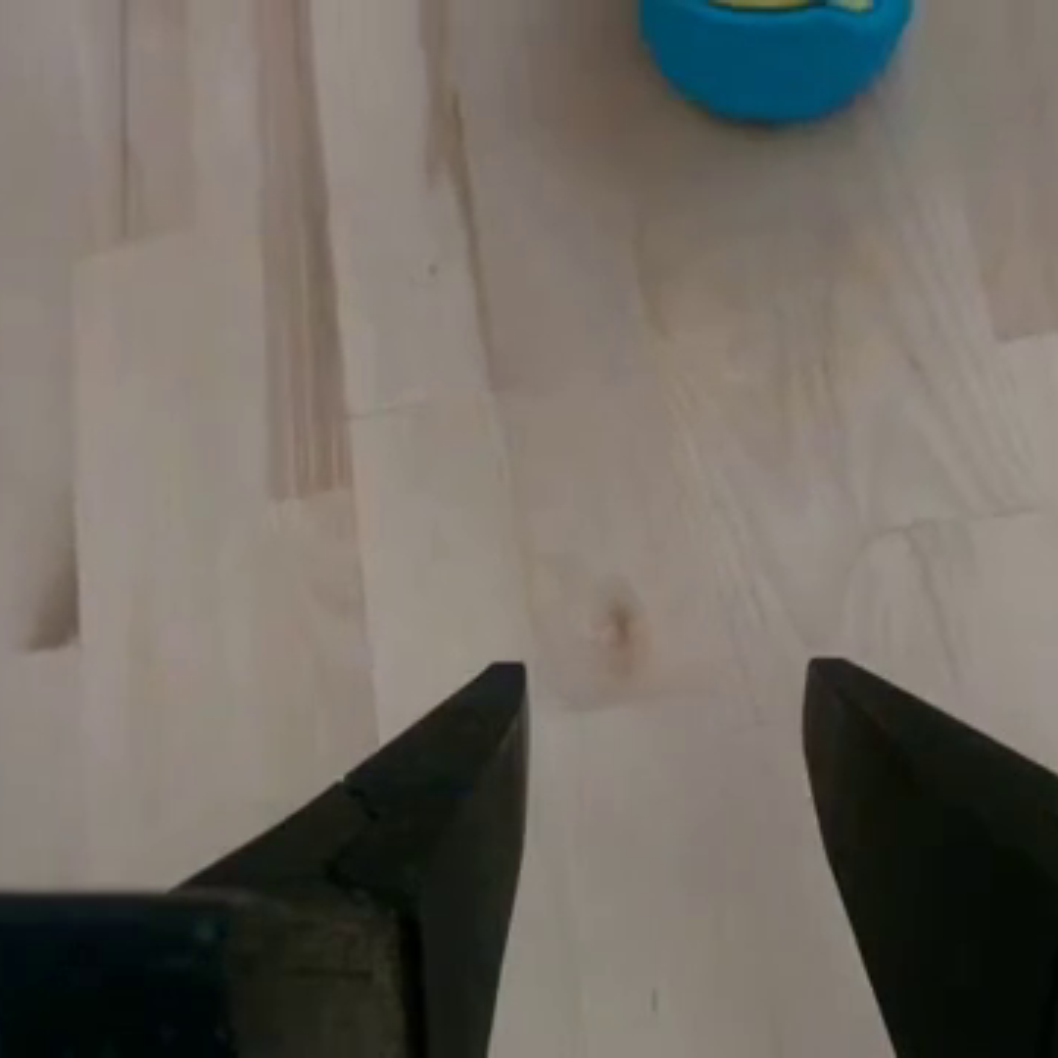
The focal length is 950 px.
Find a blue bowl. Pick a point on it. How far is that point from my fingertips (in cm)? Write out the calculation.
Where the fingertips would meet: pixel (663, 697), depth ≈ 10.9 cm
Blue bowl: pixel (774, 69), depth ≈ 24.9 cm
Forward = object depth - fingertip depth = 24.9 - 10.9 = 14.0 cm
Right of the fingertips ≈ 4.3 cm
Down from the fingertips ≈ -14.1 cm
Straight-line distance = √(forward² + right² + down²) = √(14.0² + 4.3² + (-14.1)²) = 20.3 cm
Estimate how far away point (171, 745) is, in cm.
27.7
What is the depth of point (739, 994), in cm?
23.5
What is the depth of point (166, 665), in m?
0.283
